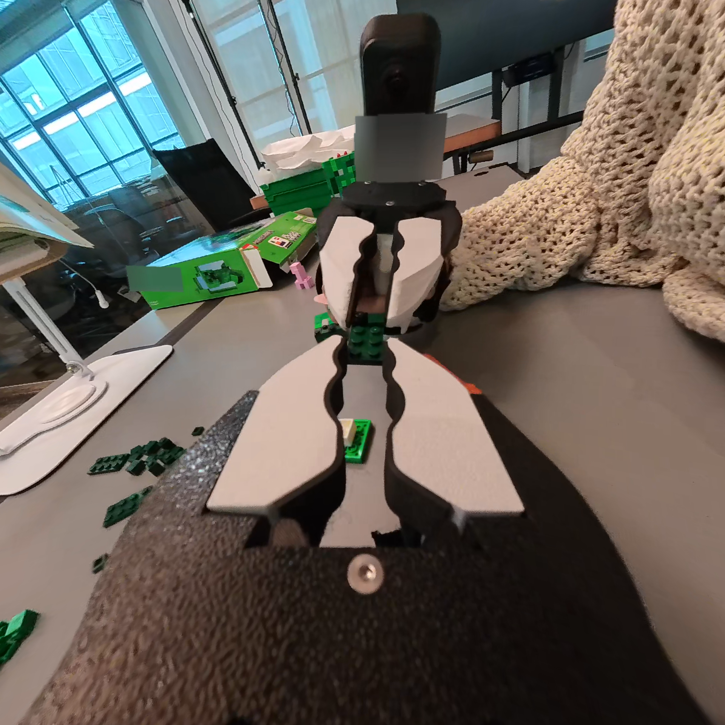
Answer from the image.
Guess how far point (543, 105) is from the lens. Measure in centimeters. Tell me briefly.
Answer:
Looking through the camera, point (543, 105) is about 285.1 cm away.
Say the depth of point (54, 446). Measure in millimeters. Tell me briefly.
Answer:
In this image, the depth of point (54, 446) is roughly 311 mm.
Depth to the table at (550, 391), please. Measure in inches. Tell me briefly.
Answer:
In camera coordinates, the table at (550, 391) has a depth of 8.0 in.
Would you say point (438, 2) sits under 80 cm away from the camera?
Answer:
nope
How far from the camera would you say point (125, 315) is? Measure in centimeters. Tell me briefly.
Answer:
Point (125, 315) sits 304.5 cm from the camera.
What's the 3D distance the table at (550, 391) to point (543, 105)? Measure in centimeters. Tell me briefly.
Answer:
Measured point to point, the table at (550, 391) and point (543, 105) are 392.1 cm apart.
